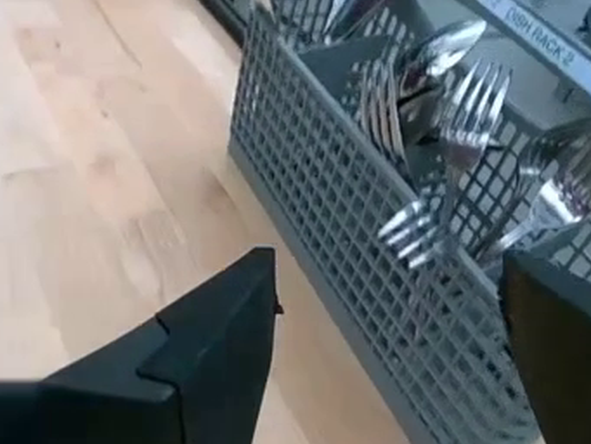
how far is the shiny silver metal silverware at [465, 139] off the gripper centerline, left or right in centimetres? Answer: Right by 6.2 cm.
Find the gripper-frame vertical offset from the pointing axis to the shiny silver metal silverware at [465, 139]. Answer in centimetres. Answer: Down by 4.2 cm.
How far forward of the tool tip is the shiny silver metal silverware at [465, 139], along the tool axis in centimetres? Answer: Approx. 21.2 cm.
